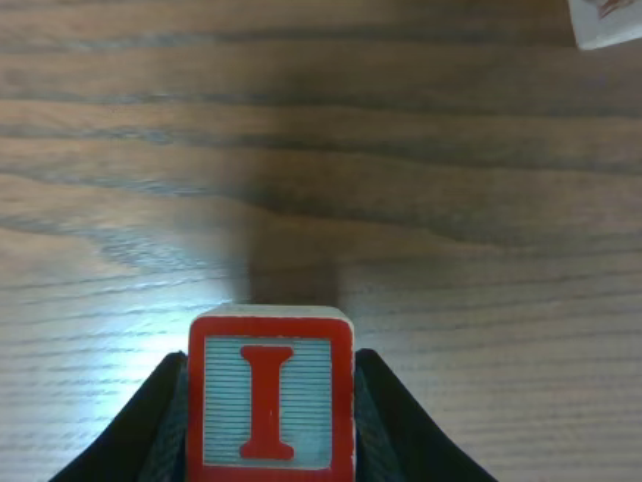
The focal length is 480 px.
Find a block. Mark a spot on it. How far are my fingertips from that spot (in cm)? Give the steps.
Where the fingertips would meet: at (261, 390), depth ~ 9.5 cm
Block: at (272, 425), depth ~ 8.1 cm
Forward = object depth - fingertip depth = 8.1 - 9.5 = -1.4 cm
Right of the fingertips ~ 0.2 cm
Down from the fingertips ~ 0.1 cm
Distance = sqrt(forward**2 + right**2 + down**2) = sqrt((-1.4)**2 + 0.2**2 + 0.1**2) = 1.4 cm
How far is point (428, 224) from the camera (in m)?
0.13
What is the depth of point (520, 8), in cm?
12.0
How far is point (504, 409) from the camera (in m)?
0.13
